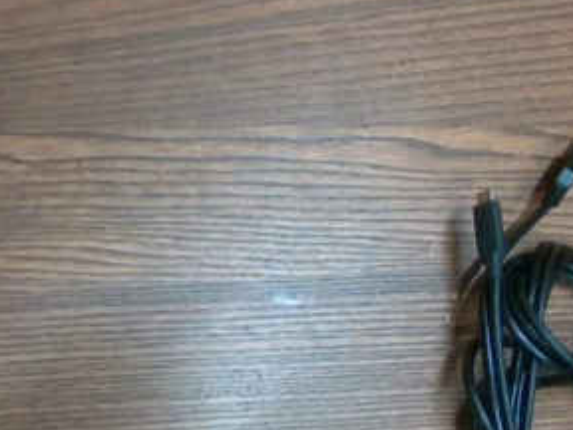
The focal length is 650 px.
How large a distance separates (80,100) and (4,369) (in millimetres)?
124

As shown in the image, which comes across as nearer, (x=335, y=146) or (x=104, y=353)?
(x=104, y=353)

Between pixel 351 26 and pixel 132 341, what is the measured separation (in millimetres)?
188

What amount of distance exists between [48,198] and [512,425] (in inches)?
8.69

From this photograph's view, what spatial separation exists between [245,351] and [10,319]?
10.0 centimetres

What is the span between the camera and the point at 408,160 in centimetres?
31.9

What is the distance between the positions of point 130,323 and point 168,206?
5.5cm

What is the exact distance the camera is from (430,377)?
292 millimetres

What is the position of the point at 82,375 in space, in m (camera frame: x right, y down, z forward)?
(-0.086, 0.067, 0.265)

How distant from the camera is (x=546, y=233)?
322 mm

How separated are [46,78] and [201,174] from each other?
84 mm

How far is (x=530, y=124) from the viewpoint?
1.107 ft

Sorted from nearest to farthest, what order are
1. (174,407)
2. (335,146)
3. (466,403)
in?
(174,407)
(466,403)
(335,146)

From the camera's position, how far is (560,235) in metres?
0.32

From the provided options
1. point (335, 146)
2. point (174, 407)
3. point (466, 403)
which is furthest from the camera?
point (335, 146)

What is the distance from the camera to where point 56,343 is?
267 millimetres

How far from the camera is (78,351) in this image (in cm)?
26.7

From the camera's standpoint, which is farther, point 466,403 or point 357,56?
point 357,56

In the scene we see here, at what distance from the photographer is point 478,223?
28.9 cm

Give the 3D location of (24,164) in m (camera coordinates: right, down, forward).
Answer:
(-0.116, -0.022, 0.285)

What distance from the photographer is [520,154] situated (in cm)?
33.2

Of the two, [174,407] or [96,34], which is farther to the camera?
[96,34]

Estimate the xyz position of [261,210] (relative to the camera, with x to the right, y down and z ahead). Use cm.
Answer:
(-1.2, -0.2, 29.9)
